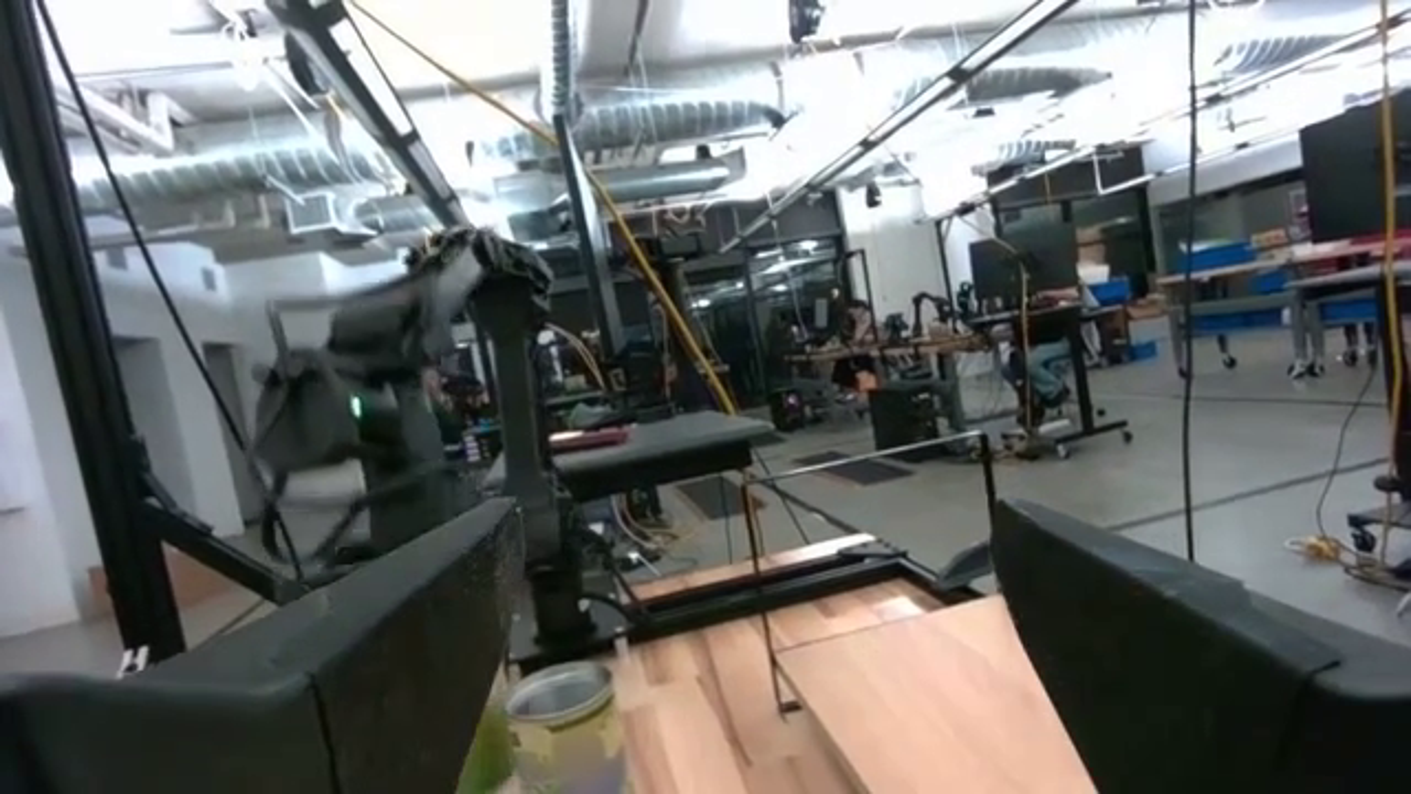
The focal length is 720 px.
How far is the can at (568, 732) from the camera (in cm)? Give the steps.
Real size ≈ 6.3 cm
Edge pixels: (512, 742), (621, 724)
Size in the image = √((621 - 512)² + (742 - 724)²) = 110 px
Depth = focal length · real size / size in the image = 720 · 6.3 / 110 = 41.2 cm
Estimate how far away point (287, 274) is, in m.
4.917
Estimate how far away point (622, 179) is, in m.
4.934
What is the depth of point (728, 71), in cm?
432.5
